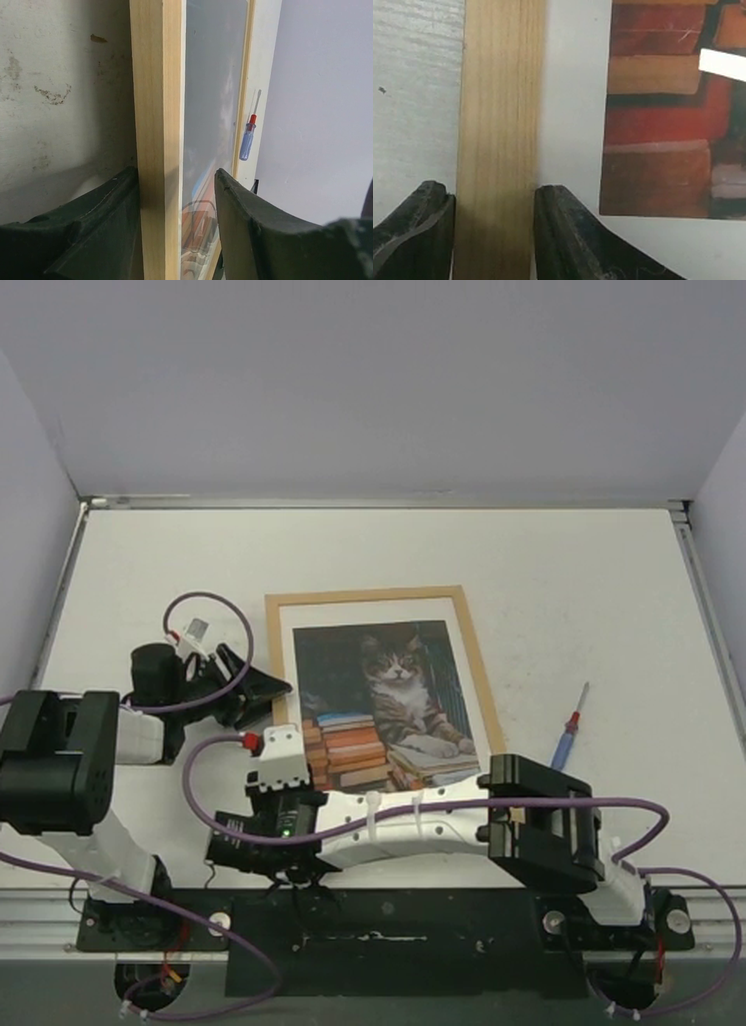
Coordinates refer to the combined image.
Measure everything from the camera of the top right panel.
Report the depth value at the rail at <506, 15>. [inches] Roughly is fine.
6 inches
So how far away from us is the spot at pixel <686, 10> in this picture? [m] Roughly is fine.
0.18 metres
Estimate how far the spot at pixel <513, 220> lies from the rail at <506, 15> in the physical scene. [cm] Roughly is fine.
6 centimetres
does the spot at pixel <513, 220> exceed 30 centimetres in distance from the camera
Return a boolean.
False
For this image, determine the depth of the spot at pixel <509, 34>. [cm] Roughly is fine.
15 centimetres
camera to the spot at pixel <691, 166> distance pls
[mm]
184 millimetres
